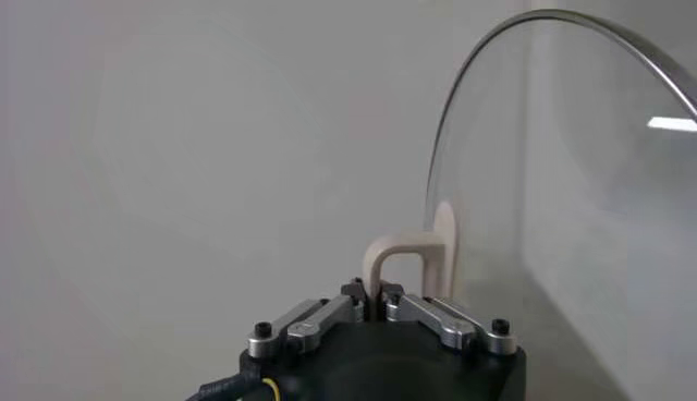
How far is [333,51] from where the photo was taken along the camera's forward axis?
0.587 m

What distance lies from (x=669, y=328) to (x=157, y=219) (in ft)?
2.519

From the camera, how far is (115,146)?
656 mm

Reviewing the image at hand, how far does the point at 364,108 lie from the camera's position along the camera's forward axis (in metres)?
0.611

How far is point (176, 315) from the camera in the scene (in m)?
0.770

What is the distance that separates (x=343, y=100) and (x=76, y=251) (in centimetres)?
63.5

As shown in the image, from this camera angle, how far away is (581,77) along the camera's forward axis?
1.336 feet

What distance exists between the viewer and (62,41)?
596 millimetres

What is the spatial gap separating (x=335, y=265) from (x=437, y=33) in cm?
44.9

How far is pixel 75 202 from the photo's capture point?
0.699 metres

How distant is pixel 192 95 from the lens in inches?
24.33

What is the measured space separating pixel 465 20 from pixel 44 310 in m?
1.037

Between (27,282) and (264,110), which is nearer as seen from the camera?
(264,110)

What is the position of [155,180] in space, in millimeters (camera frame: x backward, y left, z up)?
(-675, 374, 45)

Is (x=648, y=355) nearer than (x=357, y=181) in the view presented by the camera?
Yes

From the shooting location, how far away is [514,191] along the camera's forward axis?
0.627 meters

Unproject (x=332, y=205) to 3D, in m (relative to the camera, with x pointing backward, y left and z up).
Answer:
(-0.671, 0.036, -0.003)

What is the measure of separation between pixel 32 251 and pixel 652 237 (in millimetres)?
1027

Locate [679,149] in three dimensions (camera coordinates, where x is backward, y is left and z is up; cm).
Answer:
(-28.4, -26.2, 4.3)

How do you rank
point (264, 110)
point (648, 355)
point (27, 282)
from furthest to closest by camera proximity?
point (27, 282)
point (264, 110)
point (648, 355)

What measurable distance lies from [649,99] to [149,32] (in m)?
0.684

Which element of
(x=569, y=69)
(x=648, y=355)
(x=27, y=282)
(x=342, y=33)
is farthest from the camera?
(x=27, y=282)

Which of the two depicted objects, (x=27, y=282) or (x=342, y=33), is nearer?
(x=342, y=33)
